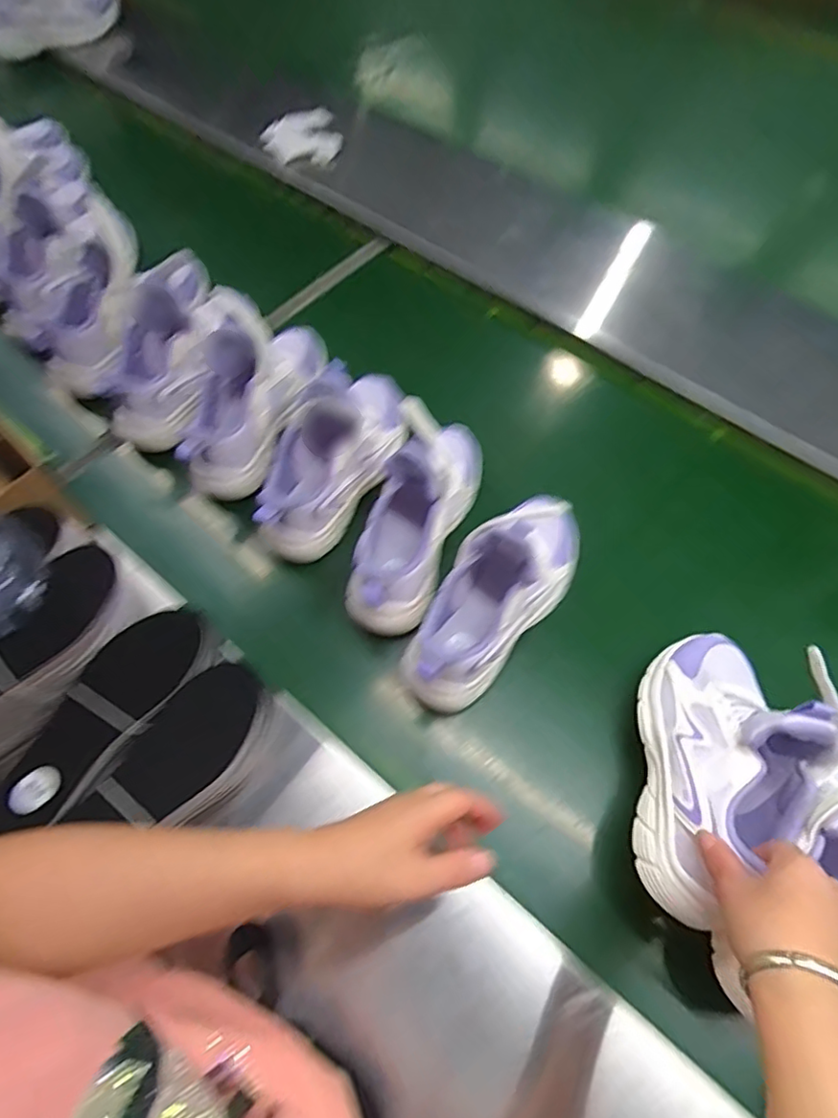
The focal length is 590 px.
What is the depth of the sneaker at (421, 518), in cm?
57.3
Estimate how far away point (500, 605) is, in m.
0.495
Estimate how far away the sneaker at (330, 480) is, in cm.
60.5
